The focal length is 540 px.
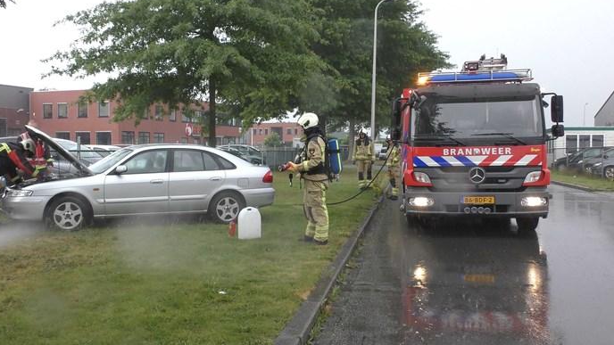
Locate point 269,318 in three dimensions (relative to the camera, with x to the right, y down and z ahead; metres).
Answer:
(-0.31, 1.23, 4.56)

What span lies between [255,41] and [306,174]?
6.32 metres

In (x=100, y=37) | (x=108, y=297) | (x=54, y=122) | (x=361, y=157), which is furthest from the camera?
(x=54, y=122)

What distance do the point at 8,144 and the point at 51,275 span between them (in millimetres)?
3924

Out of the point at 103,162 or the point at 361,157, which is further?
the point at 361,157

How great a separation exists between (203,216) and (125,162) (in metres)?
1.71

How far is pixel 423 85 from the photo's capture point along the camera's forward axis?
953 cm

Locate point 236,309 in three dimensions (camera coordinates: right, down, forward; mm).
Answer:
(-627, 1213, 4764)

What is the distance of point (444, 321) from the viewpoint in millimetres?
4886

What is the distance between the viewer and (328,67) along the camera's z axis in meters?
19.3

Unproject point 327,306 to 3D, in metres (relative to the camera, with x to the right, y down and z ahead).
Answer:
(0.20, 1.31, 5.30)

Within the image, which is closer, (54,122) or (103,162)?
(103,162)

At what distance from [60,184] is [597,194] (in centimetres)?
1557

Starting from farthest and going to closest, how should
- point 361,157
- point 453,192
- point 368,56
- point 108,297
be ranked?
point 368,56, point 361,157, point 453,192, point 108,297

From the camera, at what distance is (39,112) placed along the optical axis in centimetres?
5582

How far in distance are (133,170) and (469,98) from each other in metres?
5.62

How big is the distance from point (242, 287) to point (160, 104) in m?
10.0

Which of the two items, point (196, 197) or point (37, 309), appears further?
point (196, 197)

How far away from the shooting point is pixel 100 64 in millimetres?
12136

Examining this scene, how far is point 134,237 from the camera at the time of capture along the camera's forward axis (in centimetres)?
809

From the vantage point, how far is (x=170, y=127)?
59530 mm

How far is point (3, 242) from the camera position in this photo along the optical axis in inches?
298

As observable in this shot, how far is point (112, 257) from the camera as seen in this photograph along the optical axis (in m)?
6.71
